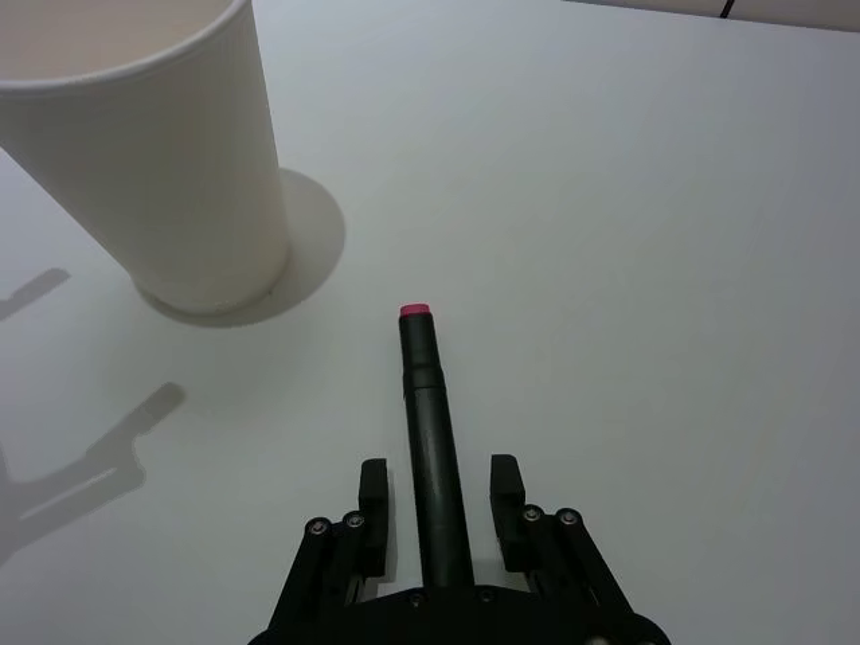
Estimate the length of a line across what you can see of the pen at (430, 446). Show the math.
Physical span ≈ 1.5 cm
Edges: (410, 448), (453, 444)
Span in pixels = √((453 − 410)² + (448 − 444)²) = 43 px
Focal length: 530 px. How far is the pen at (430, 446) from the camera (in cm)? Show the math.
Depth = focal length × physical span ÷ span in pixels = 530 × 1.5 ÷ 43 = 18.5 cm
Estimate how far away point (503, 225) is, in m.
0.247
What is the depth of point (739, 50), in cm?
32.0
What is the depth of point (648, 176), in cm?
26.6
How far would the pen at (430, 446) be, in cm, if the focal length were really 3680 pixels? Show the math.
Depth = focal length × physical span ÷ span in pixels = 3680 × 1.5 ÷ 43 = 128.4 cm
